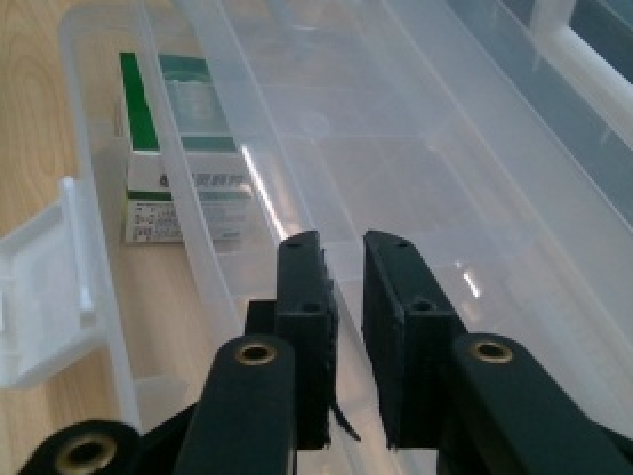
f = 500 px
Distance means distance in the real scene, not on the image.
Quick check: how far is the spot at (492, 387) from the spot at (124, 192)? Tell me briefly.
Straight line: 262 mm.
Which would the camera see as farther away: the spot at (62, 288) or the spot at (19, 412)? Tell me briefly.
Looks like the spot at (19, 412).
How much distance separates the camera from the spot at (412, 263)? Tell me briefly.
94 mm or so.
camera to the spot at (124, 192) distance pls
Tell me briefly.
About 285 mm from the camera.
